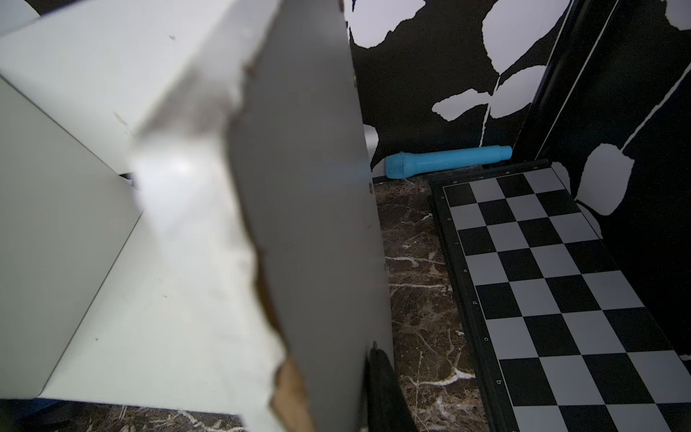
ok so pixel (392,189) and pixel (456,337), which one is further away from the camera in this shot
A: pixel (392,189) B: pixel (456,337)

A

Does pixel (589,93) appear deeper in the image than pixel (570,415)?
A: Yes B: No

A

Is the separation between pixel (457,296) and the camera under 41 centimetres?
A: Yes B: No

A

